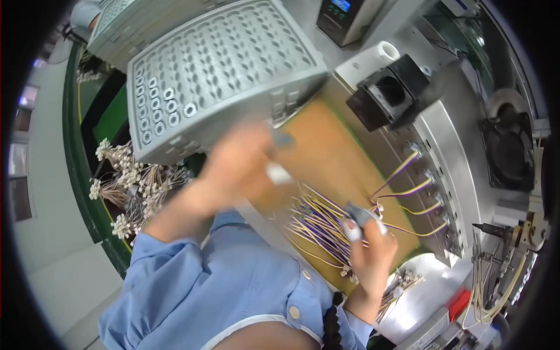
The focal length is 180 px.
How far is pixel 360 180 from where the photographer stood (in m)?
0.34

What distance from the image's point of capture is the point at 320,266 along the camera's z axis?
359mm

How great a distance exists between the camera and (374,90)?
8.45 inches

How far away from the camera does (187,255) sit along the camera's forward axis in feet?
0.63

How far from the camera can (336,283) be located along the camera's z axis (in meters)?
0.37

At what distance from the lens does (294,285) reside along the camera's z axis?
8.01 inches

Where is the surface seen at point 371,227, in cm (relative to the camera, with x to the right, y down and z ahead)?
(10.3, 5.6, 18.6)

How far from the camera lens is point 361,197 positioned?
13.83 inches

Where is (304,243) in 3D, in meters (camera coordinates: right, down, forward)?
(0.044, 0.130, 0.349)

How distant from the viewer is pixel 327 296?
0.775 ft

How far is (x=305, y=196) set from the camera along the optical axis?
13.34 inches
